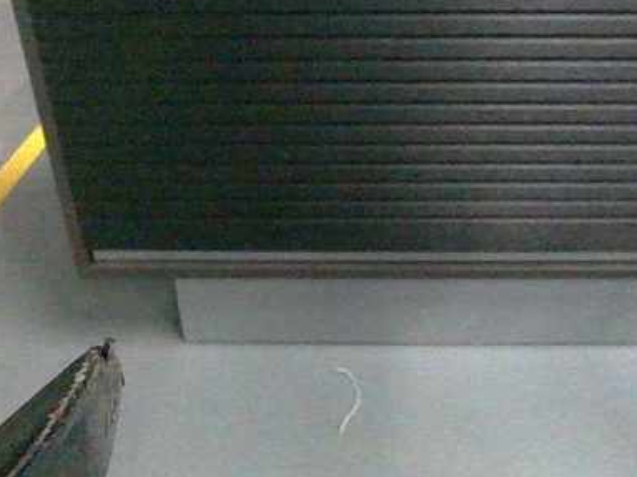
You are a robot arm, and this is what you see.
Prompt: In this picture, how far from the camera is point column 155, row 226? Give it in centimetres.
Response: ~74.3 cm

Prompt: Quick sanity check: point column 255, row 167 more than 30 cm out from the camera?
Response: yep

Prompt: depth of point column 366, row 193
Give it in centimetres.
Response: ~70.2 cm

Prompt: Of point column 250, row 444 and point column 473, row 115, is the latter farther from the camera?
Response: nope

